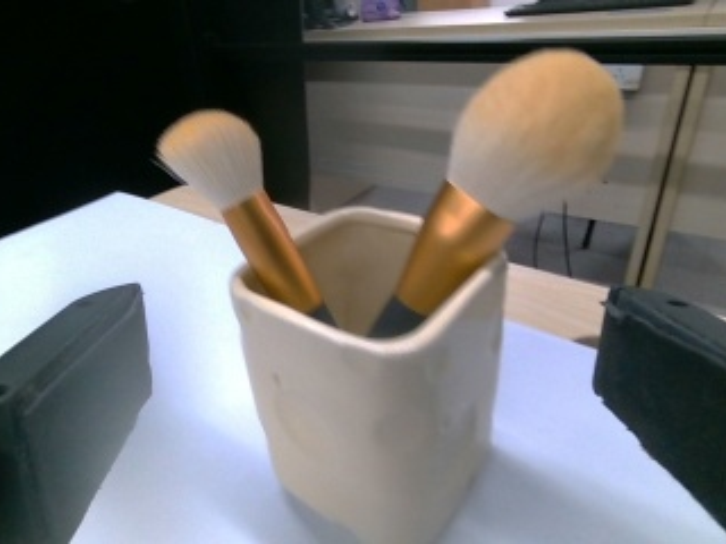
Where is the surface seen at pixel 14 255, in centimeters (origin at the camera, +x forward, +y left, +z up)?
(45.5, 34.0, 1.7)

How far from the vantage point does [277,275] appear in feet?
0.573

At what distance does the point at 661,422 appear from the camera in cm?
8.1

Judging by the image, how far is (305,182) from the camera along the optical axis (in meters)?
1.425

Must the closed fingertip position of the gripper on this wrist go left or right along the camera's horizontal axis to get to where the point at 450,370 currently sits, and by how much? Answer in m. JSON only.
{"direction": "right", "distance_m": 0.026}

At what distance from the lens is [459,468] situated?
191mm

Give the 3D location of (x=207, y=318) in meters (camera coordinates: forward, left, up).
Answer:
(0.342, 0.110, -0.033)

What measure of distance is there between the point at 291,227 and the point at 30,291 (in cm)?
24.1

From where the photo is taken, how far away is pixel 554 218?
150.8 centimetres

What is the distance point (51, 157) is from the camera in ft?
4.005

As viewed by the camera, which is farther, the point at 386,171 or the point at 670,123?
the point at 386,171

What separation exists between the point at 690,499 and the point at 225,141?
23.0 centimetres

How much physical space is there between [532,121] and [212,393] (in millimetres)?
220

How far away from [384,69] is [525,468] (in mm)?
1456

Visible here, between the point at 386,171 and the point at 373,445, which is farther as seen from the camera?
the point at 386,171

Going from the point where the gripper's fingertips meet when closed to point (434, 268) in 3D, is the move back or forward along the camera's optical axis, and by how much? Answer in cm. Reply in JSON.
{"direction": "forward", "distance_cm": 6.1}

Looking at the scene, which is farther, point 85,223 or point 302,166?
point 302,166

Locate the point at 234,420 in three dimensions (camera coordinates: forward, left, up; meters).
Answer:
(0.259, 0.069, -0.079)

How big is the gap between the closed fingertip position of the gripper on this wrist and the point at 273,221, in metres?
0.072

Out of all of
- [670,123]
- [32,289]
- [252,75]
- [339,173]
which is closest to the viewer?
[32,289]

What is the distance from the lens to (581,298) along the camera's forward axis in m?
0.372

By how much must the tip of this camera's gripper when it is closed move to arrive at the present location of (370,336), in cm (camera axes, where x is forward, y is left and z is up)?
(7.6, -0.2, -1.8)

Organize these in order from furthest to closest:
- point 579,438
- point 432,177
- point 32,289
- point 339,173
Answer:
1. point 339,173
2. point 432,177
3. point 32,289
4. point 579,438

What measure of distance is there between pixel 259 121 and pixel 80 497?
1.434 m

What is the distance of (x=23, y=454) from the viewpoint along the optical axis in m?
0.056

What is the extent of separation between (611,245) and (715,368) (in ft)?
5.767

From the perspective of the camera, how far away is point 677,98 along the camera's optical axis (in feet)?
3.787
